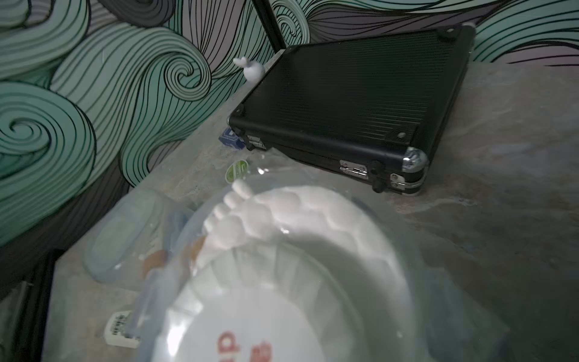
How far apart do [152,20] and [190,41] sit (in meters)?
0.075

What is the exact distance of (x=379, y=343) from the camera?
62 millimetres

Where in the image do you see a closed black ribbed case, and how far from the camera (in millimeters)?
[351, 93], 248 millimeters

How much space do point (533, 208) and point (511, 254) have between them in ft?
0.153

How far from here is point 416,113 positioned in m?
0.195

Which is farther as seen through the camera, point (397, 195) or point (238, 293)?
point (397, 195)

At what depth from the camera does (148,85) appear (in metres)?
0.458

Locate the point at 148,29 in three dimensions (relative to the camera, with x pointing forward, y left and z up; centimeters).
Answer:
(42.1, 30.5, 29.0)

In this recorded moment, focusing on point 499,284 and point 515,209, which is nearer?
point 499,284

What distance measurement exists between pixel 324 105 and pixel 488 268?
21.6cm

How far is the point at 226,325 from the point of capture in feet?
0.183

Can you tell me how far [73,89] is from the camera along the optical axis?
0.388 metres

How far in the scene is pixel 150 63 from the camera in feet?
1.462

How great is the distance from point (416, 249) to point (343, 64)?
24.1 cm

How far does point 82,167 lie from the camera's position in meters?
0.444

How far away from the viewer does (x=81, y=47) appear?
374 millimetres

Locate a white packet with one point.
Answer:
(281, 220)

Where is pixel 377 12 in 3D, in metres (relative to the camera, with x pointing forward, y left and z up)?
(0.363, -0.147, 0.277)

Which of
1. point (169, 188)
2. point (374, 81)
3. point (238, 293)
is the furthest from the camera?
point (169, 188)
